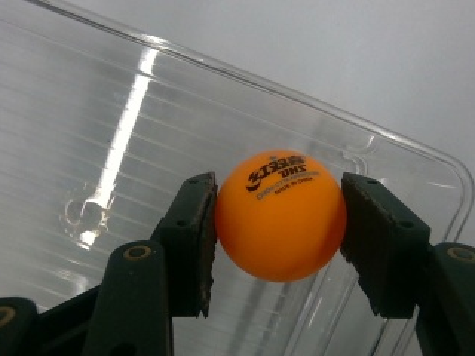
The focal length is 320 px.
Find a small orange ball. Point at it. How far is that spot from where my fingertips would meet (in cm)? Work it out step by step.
Where the fingertips would meet: at (278, 199), depth ≈ 11.4 cm
Small orange ball: at (279, 202), depth ≈ 7.7 cm
Forward = object depth - fingertip depth = 7.7 - 11.4 = -3.7 cm
Right of the fingertips ≈ -0.3 cm
Down from the fingertips ≈ -0.2 cm
Straight-line distance = √(forward² + right² + down²) = √((-3.7)² + (-0.3)² + (-0.2)²) = 3.7 cm
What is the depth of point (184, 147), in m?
0.166
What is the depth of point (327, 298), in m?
0.181
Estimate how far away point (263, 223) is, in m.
0.076
